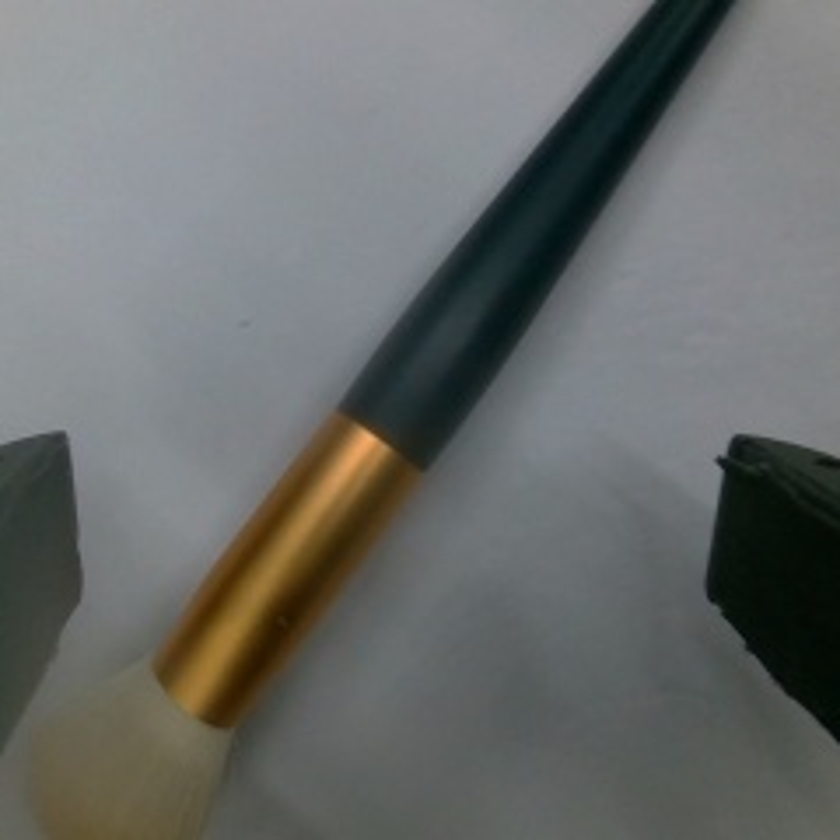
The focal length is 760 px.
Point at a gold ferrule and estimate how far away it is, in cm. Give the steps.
Location: (292, 558)
Edge pixels: (181, 706), (380, 440)
Size in the image = sqrt((380 - 181)^2 + (706 - 440)^2) = 332 px
True size: about 4.8 cm
Depth = focal length * true size / size in the image = 760 * 4.8 / 332 = 11.0 cm
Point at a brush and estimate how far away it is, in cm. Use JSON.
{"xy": [131, 747], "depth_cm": 10.9}
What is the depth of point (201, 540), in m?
0.130
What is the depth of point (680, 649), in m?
0.117
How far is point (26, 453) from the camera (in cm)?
8.9
